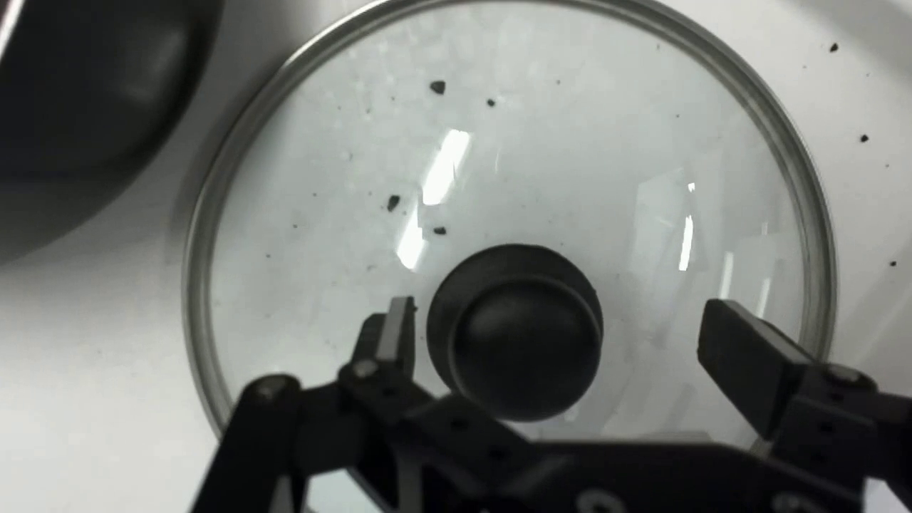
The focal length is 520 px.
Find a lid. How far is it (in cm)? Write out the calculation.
Location: (556, 132)
Endpoints: (197, 205), (828, 228)
Apparent span = sqrt((828 - 197)**2 + (228 - 205)**2) = 631 px
True span ~ 24.6 cm
Depth = focal length * true span / apparent span = 520 * 24.6 / 631 = 20.3 cm
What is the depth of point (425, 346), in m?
0.211
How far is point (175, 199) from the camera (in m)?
0.207
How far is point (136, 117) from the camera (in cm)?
18.0
